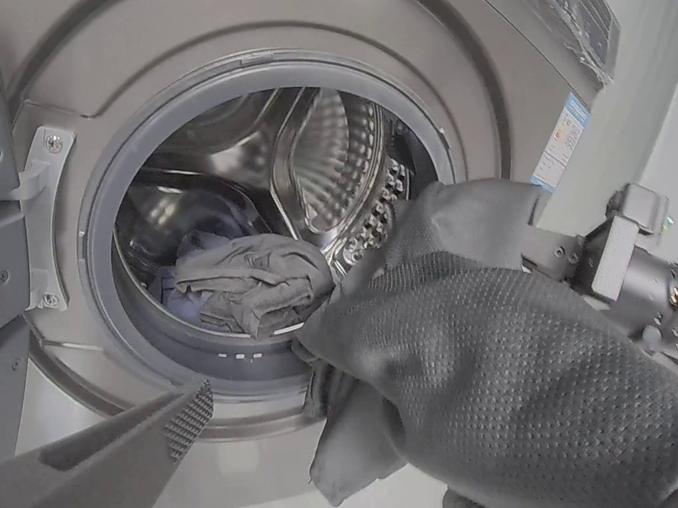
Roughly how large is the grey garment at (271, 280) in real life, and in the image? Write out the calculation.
Physical size ≈ 16.1 cm
Endpoints: (205, 301), (327, 264)
Size in the image = sqrt((327 - 205)^2 + (301 - 264)^2) = 127 px
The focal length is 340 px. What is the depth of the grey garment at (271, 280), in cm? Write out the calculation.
Depth = focal length * physical size / size in the image = 340 * 16.1 / 127 = 43.1 cm
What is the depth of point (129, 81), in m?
0.169
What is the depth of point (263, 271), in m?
0.401
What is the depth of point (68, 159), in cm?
16.7
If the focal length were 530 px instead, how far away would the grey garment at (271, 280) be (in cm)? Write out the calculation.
Depth = focal length * physical size / size in the image = 530 * 16.1 / 127 = 67.2 cm
